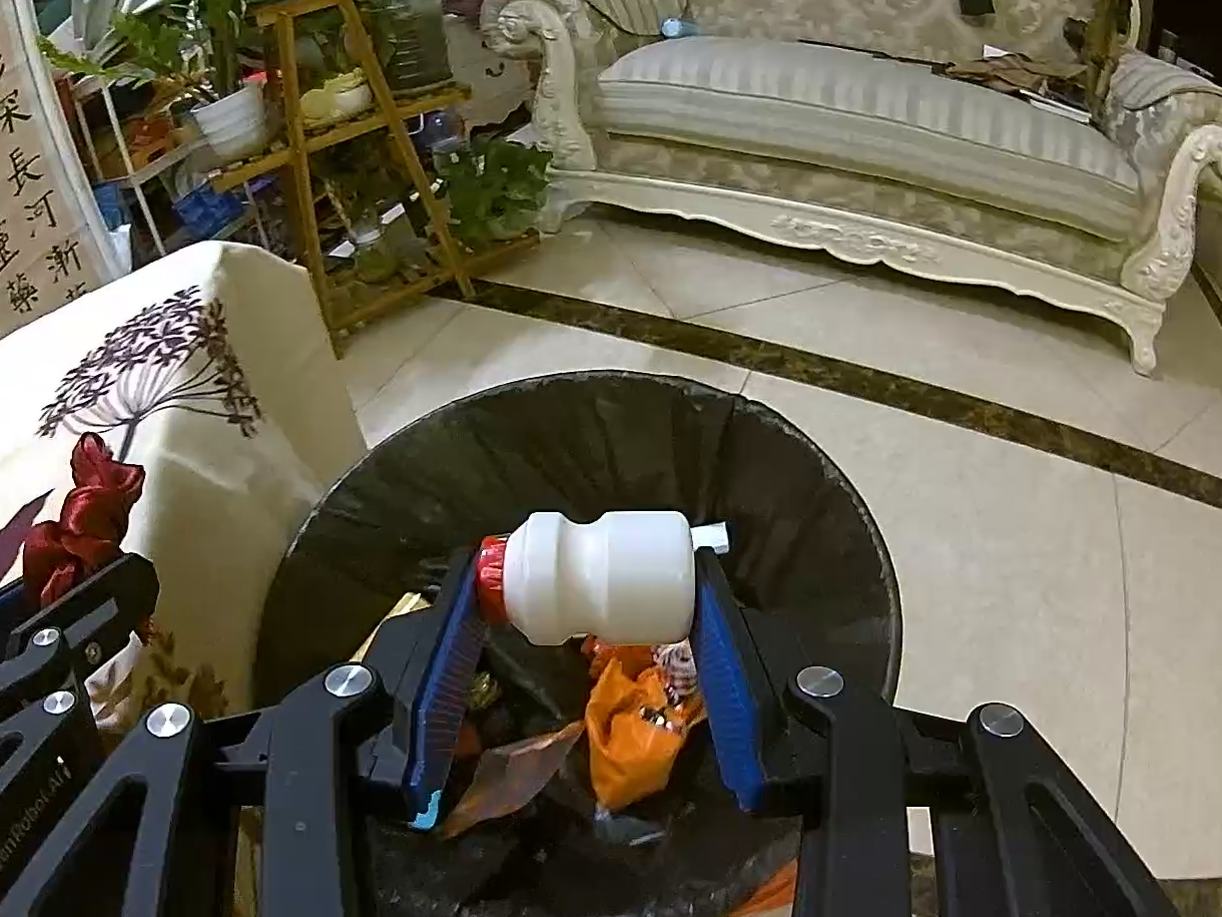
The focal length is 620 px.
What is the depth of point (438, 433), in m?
0.32
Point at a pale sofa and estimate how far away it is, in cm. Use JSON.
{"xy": [887, 117], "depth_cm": 102.5}
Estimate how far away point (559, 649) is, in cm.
29.6
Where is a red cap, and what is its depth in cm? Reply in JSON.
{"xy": [493, 579], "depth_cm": 10.9}
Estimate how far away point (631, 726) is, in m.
0.22
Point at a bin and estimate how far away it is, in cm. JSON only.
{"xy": [817, 488], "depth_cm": 26.7}
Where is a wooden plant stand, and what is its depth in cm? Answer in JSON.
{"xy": [405, 143], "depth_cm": 111.9}
